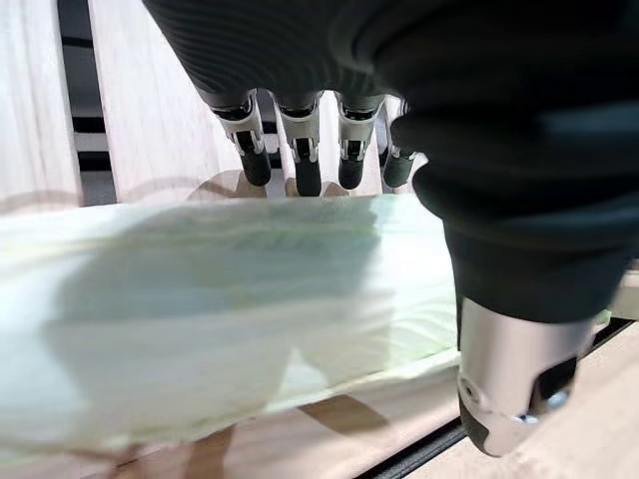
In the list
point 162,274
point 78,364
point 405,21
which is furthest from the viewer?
point 162,274

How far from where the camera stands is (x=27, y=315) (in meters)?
0.098

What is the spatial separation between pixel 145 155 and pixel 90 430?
0.112 metres

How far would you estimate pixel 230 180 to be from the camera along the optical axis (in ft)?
0.500

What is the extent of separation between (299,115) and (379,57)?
0.078 meters

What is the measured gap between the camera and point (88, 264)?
0.106m

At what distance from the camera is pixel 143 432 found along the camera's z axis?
0.311 ft

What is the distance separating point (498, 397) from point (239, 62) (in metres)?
0.092

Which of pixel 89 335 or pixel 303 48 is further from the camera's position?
pixel 89 335

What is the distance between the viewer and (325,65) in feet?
0.224

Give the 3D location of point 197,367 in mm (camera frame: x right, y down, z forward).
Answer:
(-40, 34, 98)

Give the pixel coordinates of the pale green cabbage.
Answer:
(221, 308)

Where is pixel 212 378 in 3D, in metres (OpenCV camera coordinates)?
(-0.037, 0.039, 0.101)

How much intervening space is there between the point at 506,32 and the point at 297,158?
117mm

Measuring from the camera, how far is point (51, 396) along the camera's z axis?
0.088 metres

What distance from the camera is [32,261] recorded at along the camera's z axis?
4.04 inches

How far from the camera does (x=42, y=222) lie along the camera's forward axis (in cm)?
11.3

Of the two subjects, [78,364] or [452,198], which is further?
[78,364]
